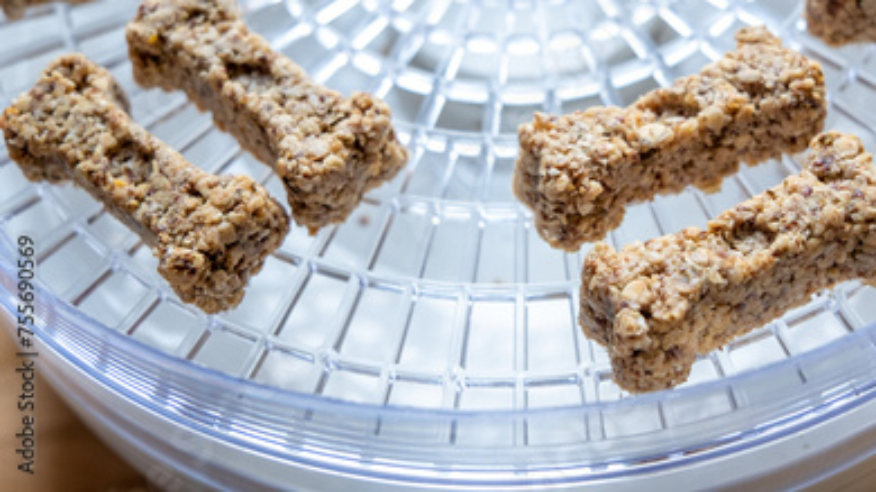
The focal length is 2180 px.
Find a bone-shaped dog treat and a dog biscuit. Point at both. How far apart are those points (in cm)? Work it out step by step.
Bone-shaped dog treat: pixel (744, 266), depth ≈ 46.4 cm
Dog biscuit: pixel (668, 140), depth ≈ 48.7 cm
Difference in the image plane ≈ 3.1 cm
Depth difference = 48.7 - 46.4 = 2.3 cm
Distance = √(difference in the image plane² + depth difference²) = √(3.1² + 2.3²) = 3.9 cm
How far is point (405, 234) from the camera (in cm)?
50.3
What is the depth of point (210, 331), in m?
0.491
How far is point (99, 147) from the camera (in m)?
0.489
